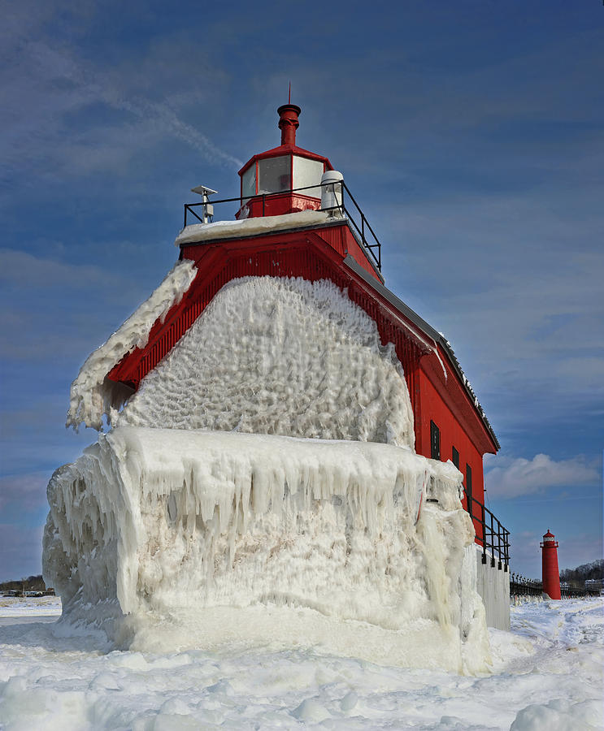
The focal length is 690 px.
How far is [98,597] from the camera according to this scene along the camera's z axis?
8.62 metres

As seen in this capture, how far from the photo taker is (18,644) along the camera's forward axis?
7586 mm

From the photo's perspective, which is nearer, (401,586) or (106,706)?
(106,706)

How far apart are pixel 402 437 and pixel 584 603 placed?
21.6 meters

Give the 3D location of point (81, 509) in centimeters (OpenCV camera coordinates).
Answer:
(-272, 178, 851)

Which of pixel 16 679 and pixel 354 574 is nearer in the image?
pixel 16 679

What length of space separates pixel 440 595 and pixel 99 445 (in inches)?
173

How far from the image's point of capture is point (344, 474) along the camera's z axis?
8.15 m

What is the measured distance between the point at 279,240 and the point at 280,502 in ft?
20.4

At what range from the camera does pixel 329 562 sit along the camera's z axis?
7.98 meters

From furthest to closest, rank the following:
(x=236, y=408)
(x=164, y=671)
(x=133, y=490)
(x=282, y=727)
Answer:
1. (x=236, y=408)
2. (x=133, y=490)
3. (x=164, y=671)
4. (x=282, y=727)

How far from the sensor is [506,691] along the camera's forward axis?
5414 millimetres

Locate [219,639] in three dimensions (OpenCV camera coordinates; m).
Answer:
(-0.82, 2.74, 6.89)

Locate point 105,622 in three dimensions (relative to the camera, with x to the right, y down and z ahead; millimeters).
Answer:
(-2269, 2967, 7961)

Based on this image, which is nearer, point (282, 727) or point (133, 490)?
point (282, 727)

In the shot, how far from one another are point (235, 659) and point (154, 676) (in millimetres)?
1071

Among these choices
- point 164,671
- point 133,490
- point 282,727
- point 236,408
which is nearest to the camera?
point 282,727

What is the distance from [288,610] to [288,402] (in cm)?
463

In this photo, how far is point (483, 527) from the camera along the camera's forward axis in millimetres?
14281

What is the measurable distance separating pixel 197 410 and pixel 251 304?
217 cm

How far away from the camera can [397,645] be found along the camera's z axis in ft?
25.3

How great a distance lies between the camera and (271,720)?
13.8 ft

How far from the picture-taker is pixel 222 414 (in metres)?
12.1
